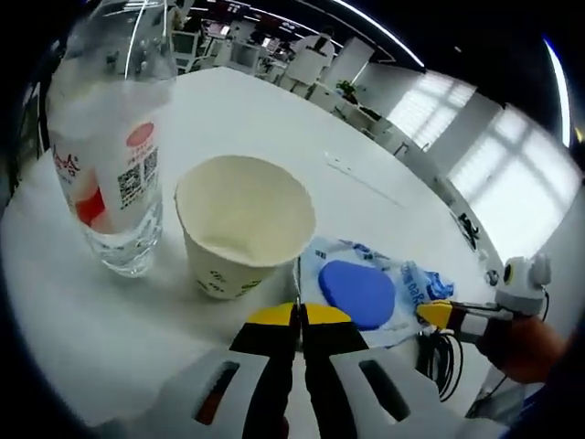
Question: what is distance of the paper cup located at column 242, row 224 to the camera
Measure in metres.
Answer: Roughly 0.137 metres from the viewpoint.

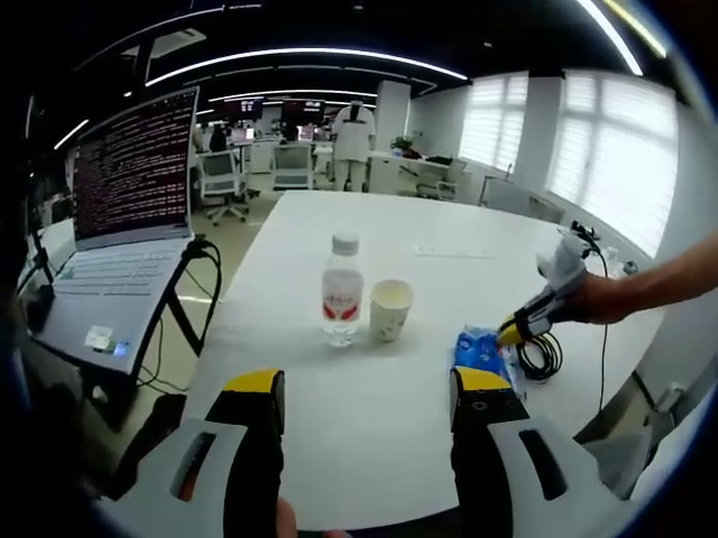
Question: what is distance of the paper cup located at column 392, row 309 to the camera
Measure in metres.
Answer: Roughly 0.328 metres from the viewpoint.

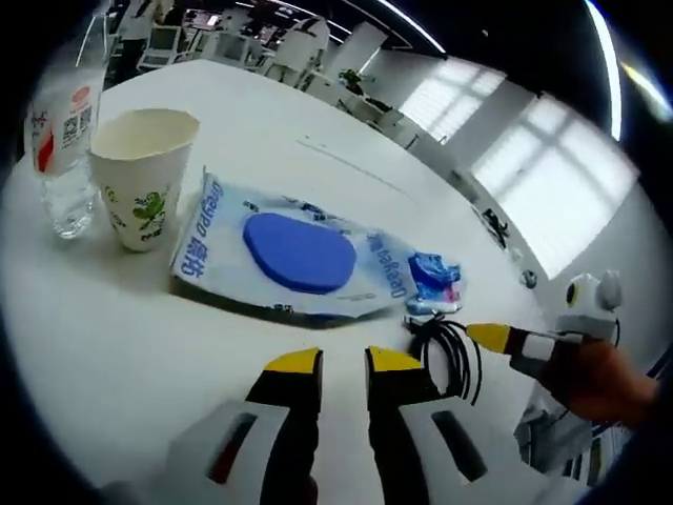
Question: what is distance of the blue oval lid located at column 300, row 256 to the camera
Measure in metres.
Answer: Roughly 0.182 metres from the viewpoint.

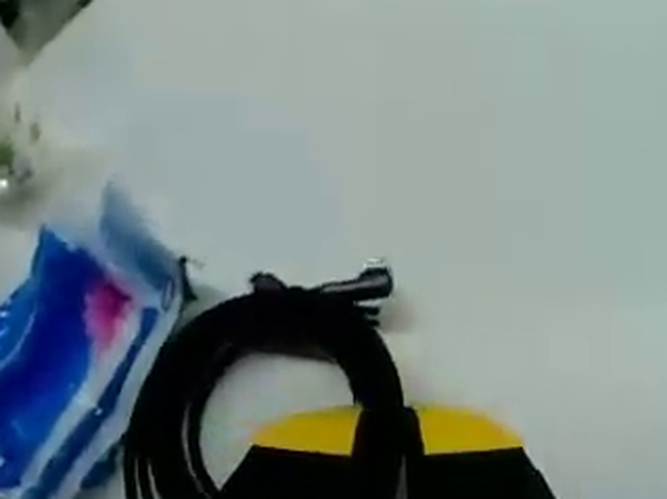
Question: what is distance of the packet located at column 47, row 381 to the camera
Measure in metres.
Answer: Roughly 0.165 metres from the viewpoint.

